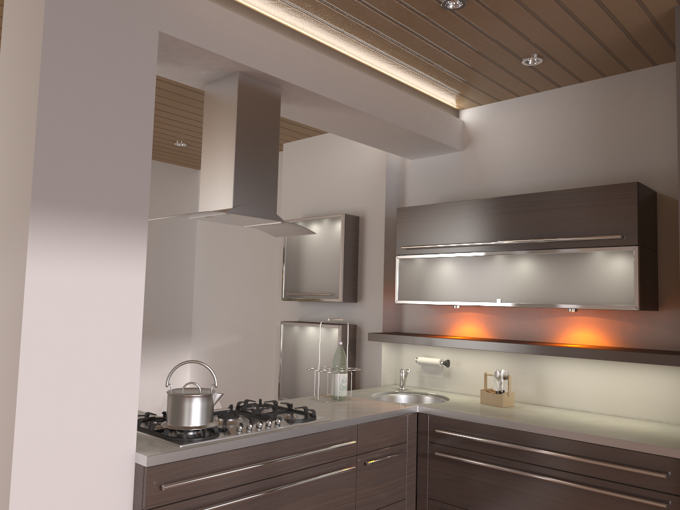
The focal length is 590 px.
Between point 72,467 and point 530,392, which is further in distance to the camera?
point 530,392

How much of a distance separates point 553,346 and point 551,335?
33 centimetres

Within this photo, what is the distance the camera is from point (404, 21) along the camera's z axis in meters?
2.62

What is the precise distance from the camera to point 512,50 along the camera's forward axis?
9.47ft

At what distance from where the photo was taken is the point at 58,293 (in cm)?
188

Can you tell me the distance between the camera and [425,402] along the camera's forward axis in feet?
11.8

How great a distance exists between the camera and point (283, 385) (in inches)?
168

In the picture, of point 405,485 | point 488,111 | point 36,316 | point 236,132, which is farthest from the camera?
point 488,111

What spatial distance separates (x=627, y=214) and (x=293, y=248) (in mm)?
2286

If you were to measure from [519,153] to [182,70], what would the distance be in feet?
6.54

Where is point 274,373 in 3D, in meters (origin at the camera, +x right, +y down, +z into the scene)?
(-0.53, 0.96, 4.79)

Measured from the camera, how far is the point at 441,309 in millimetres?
3771

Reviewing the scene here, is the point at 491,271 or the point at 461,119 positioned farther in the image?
the point at 461,119

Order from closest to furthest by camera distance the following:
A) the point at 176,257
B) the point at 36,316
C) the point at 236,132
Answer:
the point at 36,316 < the point at 236,132 < the point at 176,257

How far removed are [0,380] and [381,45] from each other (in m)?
2.16

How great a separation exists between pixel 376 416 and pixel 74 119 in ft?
6.24

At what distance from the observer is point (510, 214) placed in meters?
3.16

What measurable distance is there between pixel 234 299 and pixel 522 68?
317 cm

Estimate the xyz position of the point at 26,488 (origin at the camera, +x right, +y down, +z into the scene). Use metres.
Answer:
(-0.95, 0.71, 1.79)

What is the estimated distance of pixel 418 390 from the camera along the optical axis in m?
3.72

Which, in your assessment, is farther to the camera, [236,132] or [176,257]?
[176,257]

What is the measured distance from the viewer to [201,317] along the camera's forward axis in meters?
5.55

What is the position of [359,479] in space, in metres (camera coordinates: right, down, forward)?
(0.09, 1.07, 2.80)
